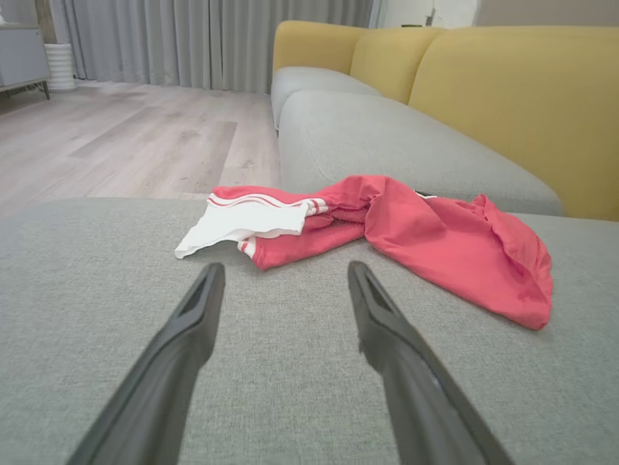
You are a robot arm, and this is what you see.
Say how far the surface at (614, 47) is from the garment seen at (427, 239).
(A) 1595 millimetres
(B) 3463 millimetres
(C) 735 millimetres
C
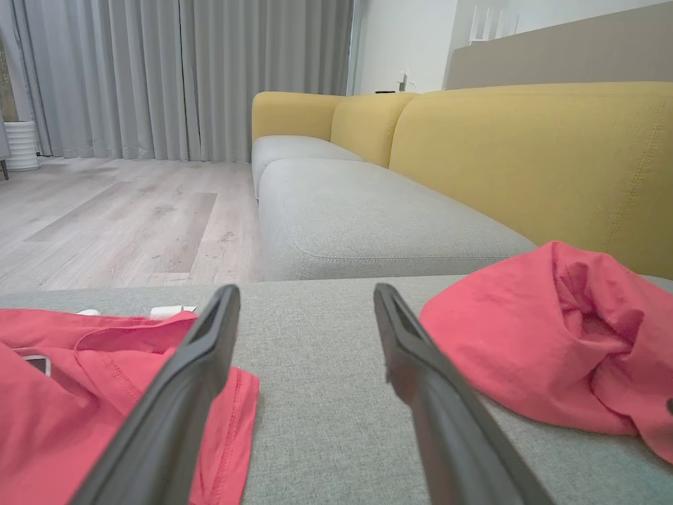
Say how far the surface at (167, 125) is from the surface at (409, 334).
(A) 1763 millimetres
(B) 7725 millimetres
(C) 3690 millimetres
C
